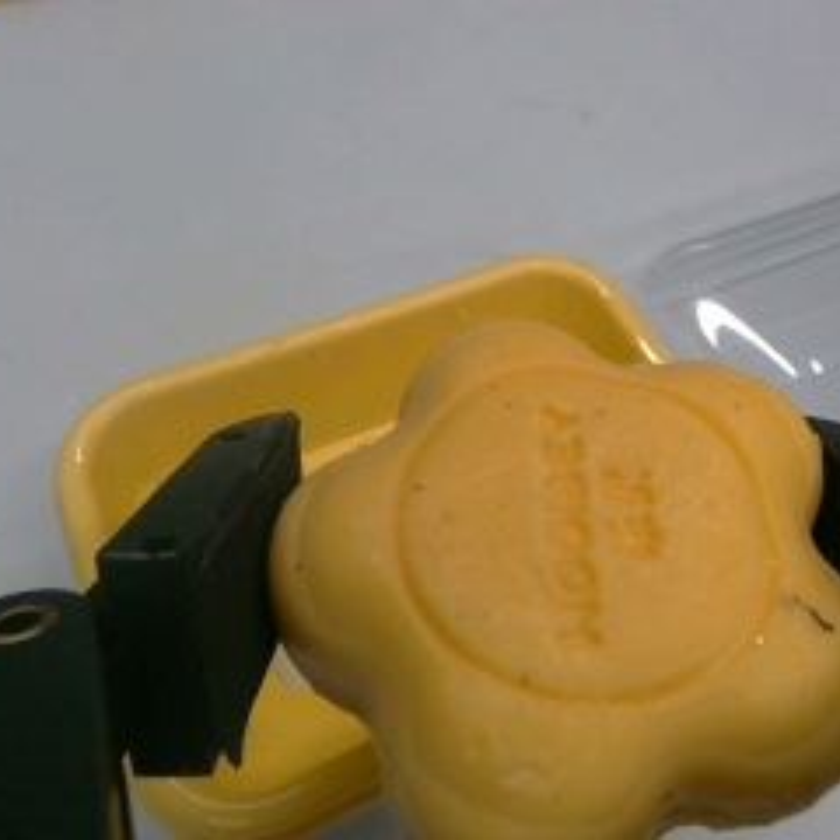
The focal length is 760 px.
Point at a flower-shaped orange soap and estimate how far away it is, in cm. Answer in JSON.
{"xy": [565, 603], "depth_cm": 6.5}
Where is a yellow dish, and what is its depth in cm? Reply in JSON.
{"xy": [327, 372], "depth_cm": 17.0}
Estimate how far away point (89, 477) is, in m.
0.145
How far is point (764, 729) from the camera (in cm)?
6.2
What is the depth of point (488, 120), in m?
0.260
